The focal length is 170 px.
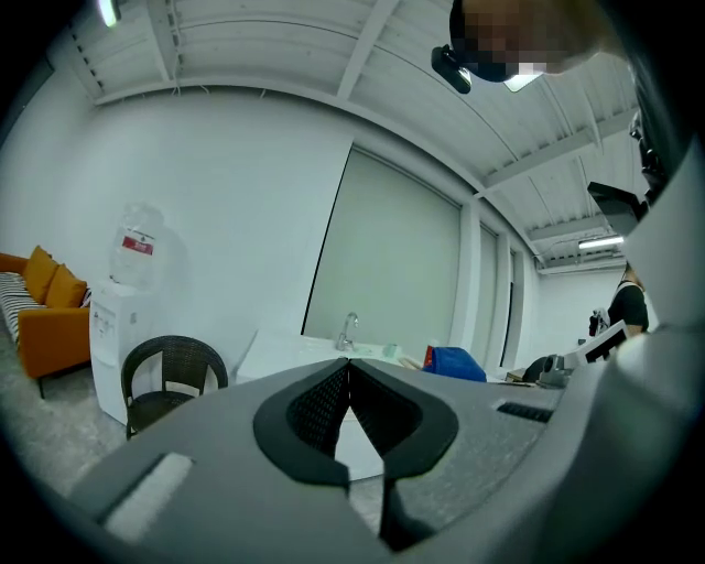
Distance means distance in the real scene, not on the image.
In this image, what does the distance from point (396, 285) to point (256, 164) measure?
58.47 inches

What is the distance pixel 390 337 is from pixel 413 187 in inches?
61.98

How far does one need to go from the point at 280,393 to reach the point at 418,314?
160.4 centimetres

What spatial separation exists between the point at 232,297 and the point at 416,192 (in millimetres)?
1948

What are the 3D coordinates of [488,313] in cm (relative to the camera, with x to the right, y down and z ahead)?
(194.9, 51.7, 191.8)

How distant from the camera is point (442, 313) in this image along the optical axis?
1.599 meters

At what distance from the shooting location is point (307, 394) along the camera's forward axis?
0.213 feet

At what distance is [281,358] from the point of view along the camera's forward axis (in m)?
0.643

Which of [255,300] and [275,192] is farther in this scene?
[275,192]

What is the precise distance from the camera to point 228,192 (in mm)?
911

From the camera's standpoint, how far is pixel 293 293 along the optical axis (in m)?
1.009

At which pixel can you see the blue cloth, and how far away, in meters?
[453, 362], 0.161 meters

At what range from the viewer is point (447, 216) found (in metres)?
1.780

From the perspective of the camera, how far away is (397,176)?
157.5 cm

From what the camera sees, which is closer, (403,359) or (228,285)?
(228,285)

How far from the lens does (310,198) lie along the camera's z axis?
3.603 feet

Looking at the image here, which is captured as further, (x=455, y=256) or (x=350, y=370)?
(x=455, y=256)

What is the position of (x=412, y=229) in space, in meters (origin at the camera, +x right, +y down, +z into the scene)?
(0.618, -0.470, 1.559)
